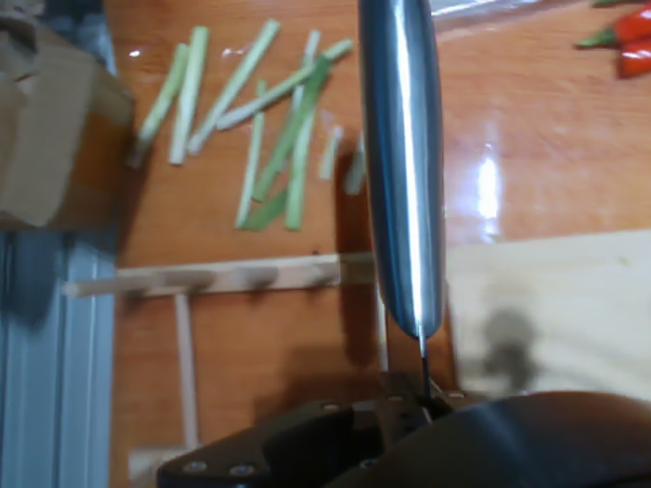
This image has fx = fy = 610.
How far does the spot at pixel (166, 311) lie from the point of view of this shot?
~41.4 centimetres

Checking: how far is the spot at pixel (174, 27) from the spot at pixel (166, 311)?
~19.5 centimetres

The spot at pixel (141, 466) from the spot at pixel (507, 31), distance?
~36.1 centimetres

